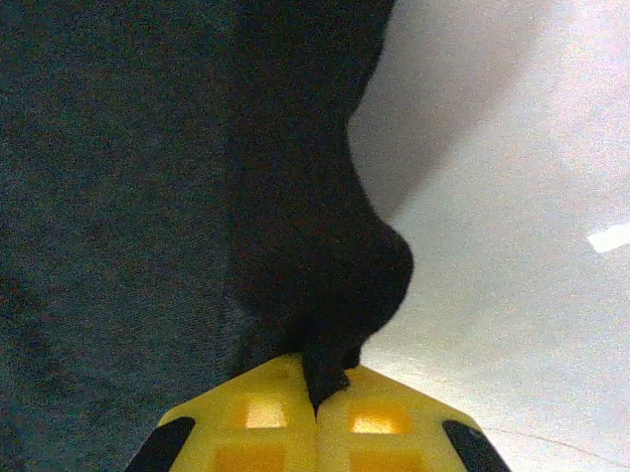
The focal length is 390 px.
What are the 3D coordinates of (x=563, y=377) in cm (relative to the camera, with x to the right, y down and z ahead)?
(5.4, 3.1, 8.5)

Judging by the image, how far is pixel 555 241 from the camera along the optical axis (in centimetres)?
7.4

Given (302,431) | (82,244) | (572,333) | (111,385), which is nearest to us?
(302,431)

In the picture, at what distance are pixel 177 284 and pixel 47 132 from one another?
0.052 m

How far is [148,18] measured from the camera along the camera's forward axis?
0.078 metres

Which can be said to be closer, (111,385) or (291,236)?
(291,236)

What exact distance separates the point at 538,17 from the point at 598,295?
52 millimetres

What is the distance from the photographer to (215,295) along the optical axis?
4.11 inches

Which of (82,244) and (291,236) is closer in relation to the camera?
(291,236)

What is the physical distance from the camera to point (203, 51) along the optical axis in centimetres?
7.7

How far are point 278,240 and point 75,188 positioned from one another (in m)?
0.060

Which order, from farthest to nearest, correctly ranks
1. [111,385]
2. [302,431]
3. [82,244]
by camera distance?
1. [111,385]
2. [82,244]
3. [302,431]

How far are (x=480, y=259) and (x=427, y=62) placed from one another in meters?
0.040

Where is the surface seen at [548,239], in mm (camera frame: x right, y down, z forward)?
(45, 1, 74)

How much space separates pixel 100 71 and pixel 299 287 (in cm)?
6.7

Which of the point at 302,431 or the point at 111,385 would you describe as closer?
the point at 302,431

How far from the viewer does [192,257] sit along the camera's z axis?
0.333ft

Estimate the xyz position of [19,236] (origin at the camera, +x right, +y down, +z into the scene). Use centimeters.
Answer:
(-9.2, 0.0, 12.0)

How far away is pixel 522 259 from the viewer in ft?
0.254

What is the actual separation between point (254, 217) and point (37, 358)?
114 millimetres

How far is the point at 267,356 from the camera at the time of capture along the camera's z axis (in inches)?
4.15

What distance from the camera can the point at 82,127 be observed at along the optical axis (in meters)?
0.095

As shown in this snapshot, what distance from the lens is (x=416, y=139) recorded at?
0.074 metres
